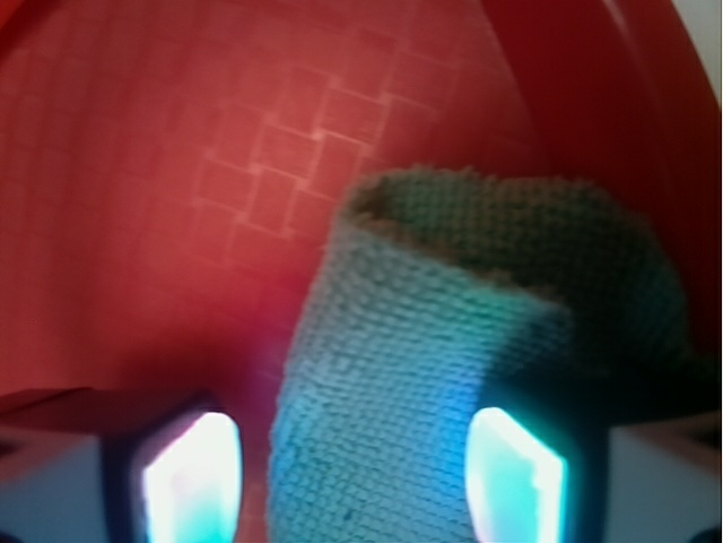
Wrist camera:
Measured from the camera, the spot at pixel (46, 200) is 89 mm away.
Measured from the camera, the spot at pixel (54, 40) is 82 mm away.
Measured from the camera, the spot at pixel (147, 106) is 85 mm away.
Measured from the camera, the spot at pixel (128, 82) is 84 mm away.
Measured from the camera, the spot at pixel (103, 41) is 82 mm away.
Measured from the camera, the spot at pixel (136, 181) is 87 mm away.
